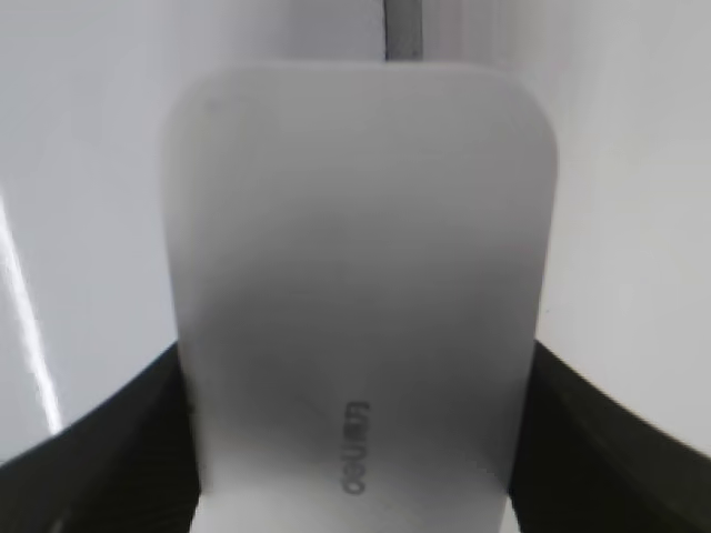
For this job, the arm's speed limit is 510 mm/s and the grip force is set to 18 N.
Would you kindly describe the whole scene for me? A smooth, light grey object with rounded corners fills most of the view, and small dark lettering runs sideways near its lower part. Behind it is a pale surface with a bright streak on the left and a narrow dark grey strip at the top. Dark shapes, probably the gripper's fingers, sit at the lower left and right.
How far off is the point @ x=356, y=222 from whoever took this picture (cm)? 8.9
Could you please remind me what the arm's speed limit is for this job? The arm's speed limit is 510 mm/s.
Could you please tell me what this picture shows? It shows a blurry close-up of a pale grey, rounded rectangular object with small dark lettering on it, with dark shapes at the lower left and right edges.
